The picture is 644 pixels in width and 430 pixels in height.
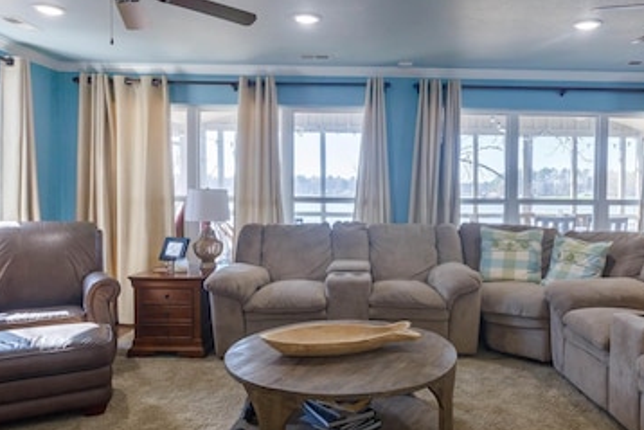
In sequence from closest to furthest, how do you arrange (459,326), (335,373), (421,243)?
(335,373), (459,326), (421,243)

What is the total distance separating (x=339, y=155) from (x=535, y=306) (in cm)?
249

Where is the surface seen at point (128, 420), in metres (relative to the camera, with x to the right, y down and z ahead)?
(-1.03, 1.13, 3.01)

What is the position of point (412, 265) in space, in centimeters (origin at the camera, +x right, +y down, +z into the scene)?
(82, 44, 444)

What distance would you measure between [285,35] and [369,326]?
2366 mm

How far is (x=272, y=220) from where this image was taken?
202 inches

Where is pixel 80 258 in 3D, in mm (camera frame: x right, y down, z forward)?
(-1719, 315, 4057)

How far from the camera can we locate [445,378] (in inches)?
87.0

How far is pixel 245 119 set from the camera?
5099 mm

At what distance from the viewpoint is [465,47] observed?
415cm

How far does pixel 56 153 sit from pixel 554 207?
4.94 meters

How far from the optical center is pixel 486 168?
201 inches

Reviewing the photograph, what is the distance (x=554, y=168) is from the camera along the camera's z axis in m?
5.02

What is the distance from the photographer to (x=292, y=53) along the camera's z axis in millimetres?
4593

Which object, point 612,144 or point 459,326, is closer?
point 459,326

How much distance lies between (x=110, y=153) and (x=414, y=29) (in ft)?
10.1

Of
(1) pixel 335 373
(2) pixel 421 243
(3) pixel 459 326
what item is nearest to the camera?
(1) pixel 335 373

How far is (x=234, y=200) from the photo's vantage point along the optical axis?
17.1 ft

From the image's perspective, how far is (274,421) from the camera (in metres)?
2.12

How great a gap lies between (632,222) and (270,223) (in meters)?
3.68

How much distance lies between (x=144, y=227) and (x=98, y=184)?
571 millimetres

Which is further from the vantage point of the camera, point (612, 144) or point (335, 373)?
point (612, 144)
